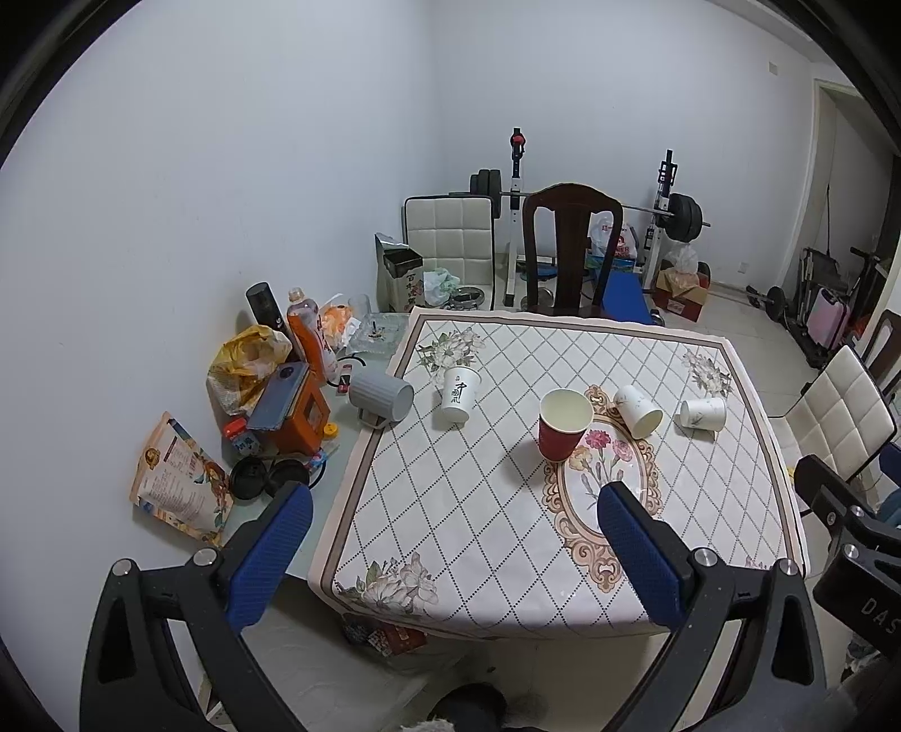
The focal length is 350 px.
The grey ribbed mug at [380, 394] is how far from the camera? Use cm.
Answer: 62.1 centimetres
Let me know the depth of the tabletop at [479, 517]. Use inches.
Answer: 20.4 inches
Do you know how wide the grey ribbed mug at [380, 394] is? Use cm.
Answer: 12.4 centimetres
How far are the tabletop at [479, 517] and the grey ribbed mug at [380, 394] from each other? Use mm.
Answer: 279 millimetres
